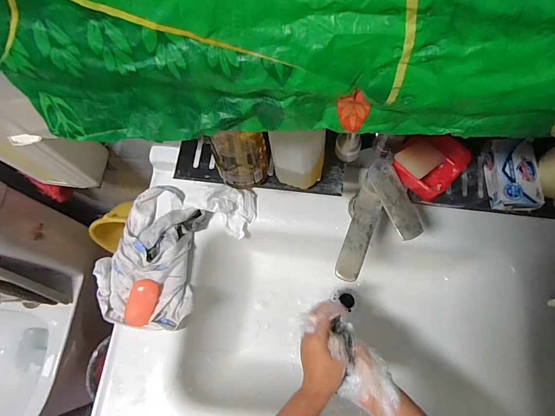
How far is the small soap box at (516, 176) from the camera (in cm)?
48.2
